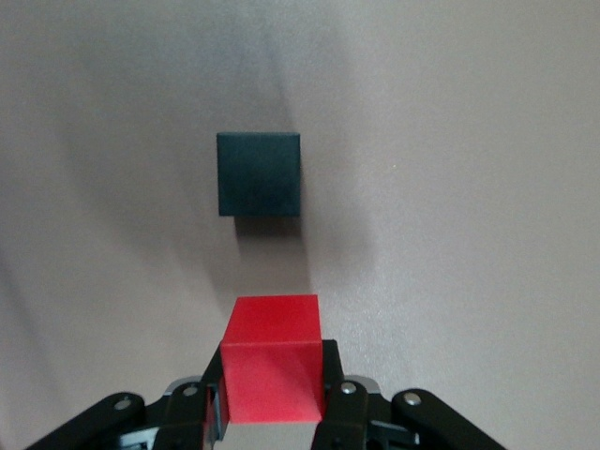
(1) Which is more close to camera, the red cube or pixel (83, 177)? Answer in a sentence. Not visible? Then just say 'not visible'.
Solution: The red cube is nearer.
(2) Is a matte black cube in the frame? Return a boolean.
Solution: true
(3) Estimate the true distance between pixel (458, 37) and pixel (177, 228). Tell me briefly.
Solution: Roughly 16.9cm.
